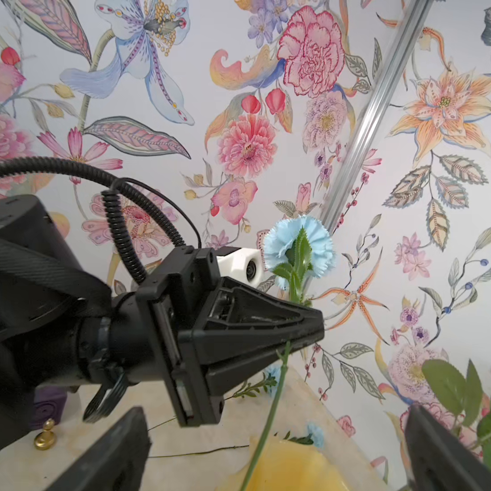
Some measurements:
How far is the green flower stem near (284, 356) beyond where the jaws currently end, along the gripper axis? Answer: 76 mm
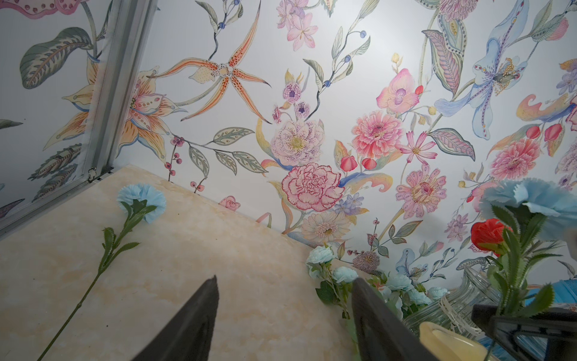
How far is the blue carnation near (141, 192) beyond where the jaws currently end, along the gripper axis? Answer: 224 mm
